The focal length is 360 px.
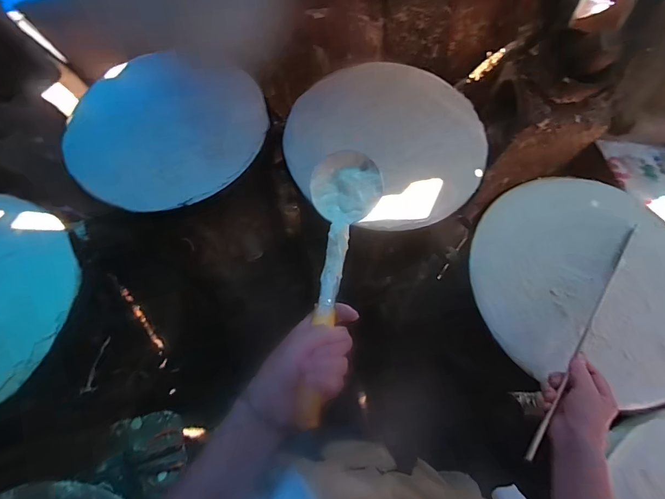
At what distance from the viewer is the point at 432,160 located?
2.154 feet

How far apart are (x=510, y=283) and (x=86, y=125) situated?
814 mm

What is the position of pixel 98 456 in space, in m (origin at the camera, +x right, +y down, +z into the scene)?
(-0.541, 0.477, 0.849)

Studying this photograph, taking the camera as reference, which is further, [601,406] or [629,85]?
[629,85]

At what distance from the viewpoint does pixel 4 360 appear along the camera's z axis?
20.48 inches

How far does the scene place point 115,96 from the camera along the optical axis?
0.721m

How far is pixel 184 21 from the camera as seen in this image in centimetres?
85.5

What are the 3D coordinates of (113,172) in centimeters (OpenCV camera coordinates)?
(-40.0, -14.0, 66.3)

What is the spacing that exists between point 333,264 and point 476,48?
0.849 m

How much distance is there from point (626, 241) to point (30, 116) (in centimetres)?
119.5

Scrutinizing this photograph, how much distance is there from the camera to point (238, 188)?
767 mm

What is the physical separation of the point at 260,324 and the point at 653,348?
972 mm

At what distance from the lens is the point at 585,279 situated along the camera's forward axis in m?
0.563

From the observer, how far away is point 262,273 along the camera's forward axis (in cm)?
113.7

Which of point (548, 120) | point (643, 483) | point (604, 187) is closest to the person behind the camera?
point (643, 483)

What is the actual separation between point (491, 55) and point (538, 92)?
0.197 m

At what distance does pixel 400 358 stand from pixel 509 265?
0.560 metres

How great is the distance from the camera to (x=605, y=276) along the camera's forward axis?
1.838ft

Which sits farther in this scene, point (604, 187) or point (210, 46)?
point (210, 46)

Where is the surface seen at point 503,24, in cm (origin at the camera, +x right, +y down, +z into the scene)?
(42.1, -55.3, 87.9)

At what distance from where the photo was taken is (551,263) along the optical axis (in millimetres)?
585

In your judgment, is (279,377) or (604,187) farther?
(604,187)

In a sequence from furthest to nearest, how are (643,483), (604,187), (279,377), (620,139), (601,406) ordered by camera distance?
(620,139), (604,187), (643,483), (601,406), (279,377)
